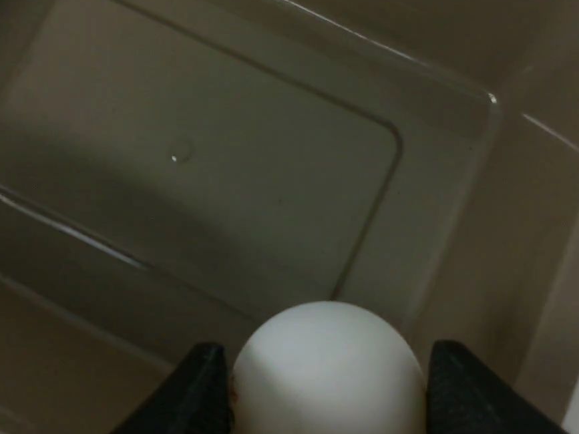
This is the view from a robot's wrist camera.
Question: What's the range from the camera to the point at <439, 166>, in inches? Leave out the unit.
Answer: 10.6

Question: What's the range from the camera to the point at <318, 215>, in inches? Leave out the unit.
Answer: 10.5

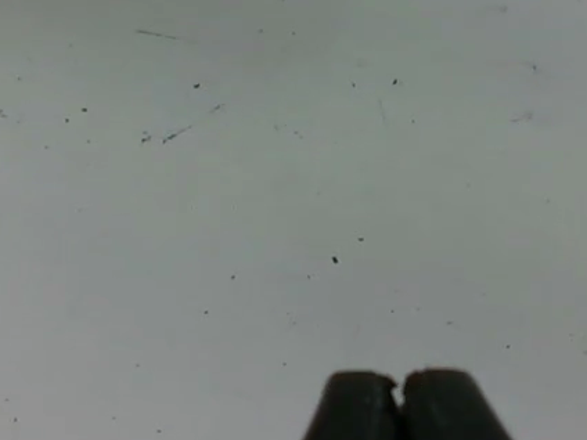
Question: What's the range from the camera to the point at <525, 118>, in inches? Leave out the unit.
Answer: 17.0

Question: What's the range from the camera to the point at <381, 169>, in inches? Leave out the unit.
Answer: 16.6

